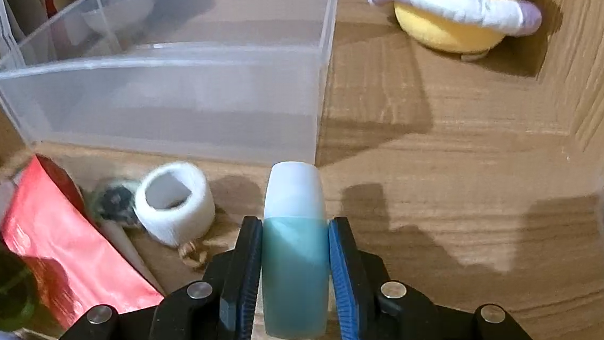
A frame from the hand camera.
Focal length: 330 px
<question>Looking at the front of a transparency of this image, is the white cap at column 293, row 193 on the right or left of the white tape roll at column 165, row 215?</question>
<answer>Right.</answer>
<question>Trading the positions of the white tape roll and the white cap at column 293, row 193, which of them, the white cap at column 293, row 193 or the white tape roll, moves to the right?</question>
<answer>The white tape roll.</answer>
